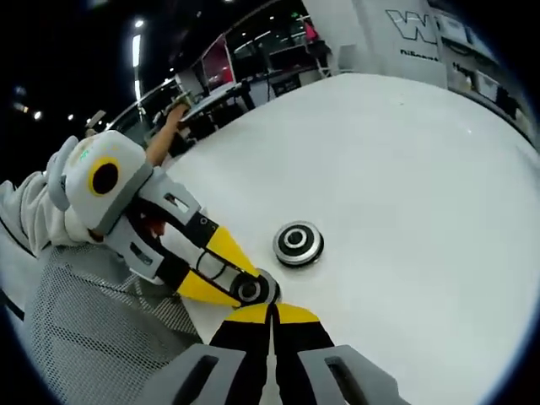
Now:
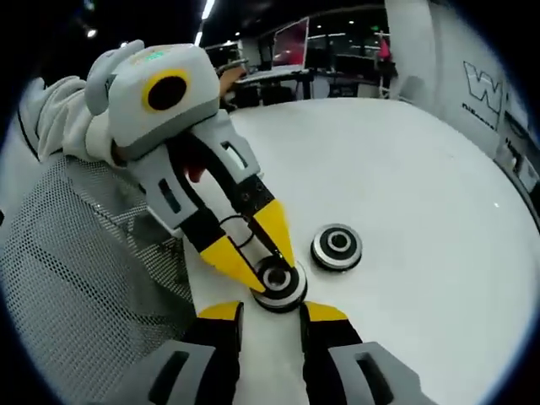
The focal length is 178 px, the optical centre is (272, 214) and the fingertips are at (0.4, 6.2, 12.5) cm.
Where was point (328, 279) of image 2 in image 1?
[299, 275]
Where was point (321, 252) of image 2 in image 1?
[282, 254]
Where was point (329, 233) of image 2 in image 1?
[285, 234]
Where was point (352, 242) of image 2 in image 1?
[308, 235]
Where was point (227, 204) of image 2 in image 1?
[191, 244]
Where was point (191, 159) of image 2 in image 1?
[149, 217]
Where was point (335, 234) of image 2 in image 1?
[290, 233]
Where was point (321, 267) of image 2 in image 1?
[288, 266]
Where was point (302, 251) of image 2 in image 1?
[270, 257]
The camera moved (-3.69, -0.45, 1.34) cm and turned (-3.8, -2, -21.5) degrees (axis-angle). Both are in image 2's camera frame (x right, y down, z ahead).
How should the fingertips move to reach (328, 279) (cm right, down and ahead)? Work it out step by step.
Same point in image 1: (299, 275)
Lens distortion: too large to triangulate
Depth ≈ 13.6 cm
Right of the camera ≈ 4.7 cm
Down from the camera ≈ 5.4 cm
Offset = (right, down, depth) − fingertips = (4.7, 5.4, 13.6) − (0.4, 6.2, 12.5) = (4.3, -0.8, 1.1) cm
If I closed now, would that point be between the fingertips? maybe
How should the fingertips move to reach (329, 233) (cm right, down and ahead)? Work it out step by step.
Same point in image 1: (285, 234)
Lens distortion: small
Corrected for the turn = (285, 234) rotated by (3.8, 2, 21.5) degrees = (285, 227)
Parallax in x = 285 − 329 = -44 px
Pixels from centre = 285 − 272 = 13 px
Depth = (focal length × move right − pixels from centre × move ahead) ÷ parallax = (178 × (-3.69) − 13 × 1.34) ÷ (-44) = (-656.82 − 17.42) ÷ (-44) = -674.24 ÷ (-44) = 15.3 cm
Right of the camera ≈ 5.1 cm
Down from the camera ≈ 1.7 cm
Offset = (right, down, depth) − fingertips = (5.1, 1.7, 15.3) − (0.4, 6.2, 12.5) = (4.7, -4.5, 2.8) cm
If I closed now, would that point be between the fingertips? no
